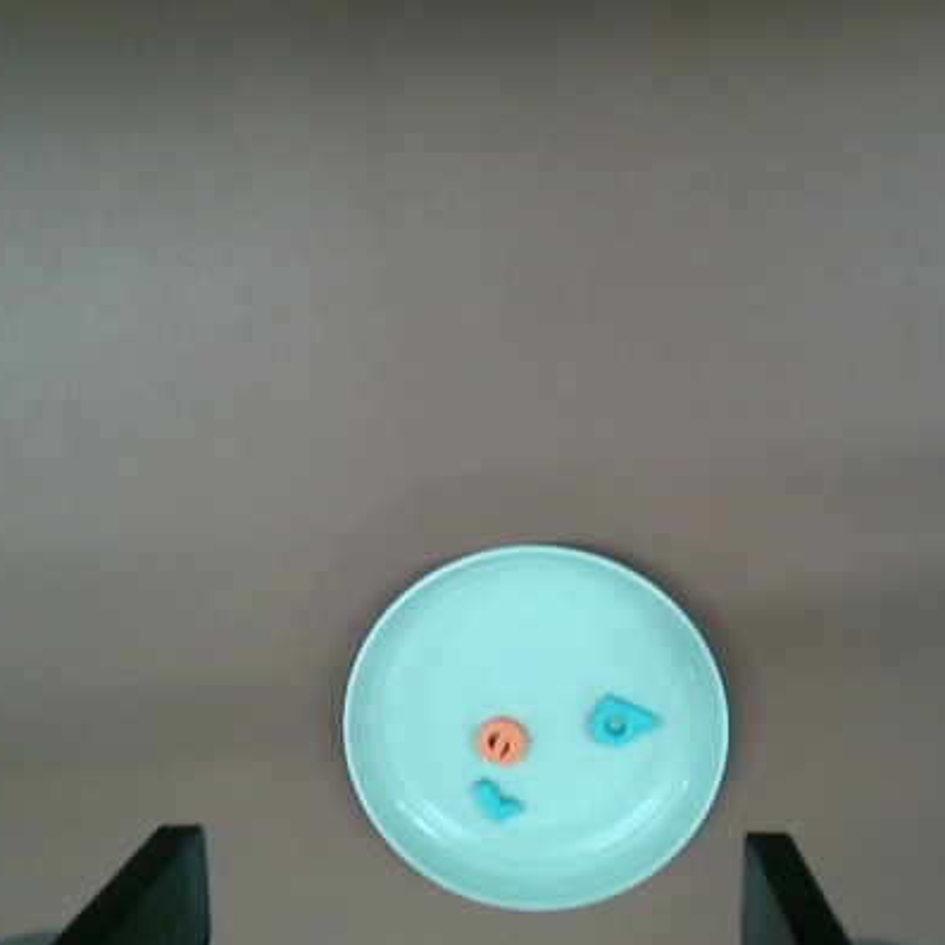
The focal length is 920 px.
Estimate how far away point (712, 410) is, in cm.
46.7
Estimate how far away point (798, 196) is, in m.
0.448
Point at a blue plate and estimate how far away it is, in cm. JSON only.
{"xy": [551, 639], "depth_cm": 48.5}
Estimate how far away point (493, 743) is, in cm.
49.3
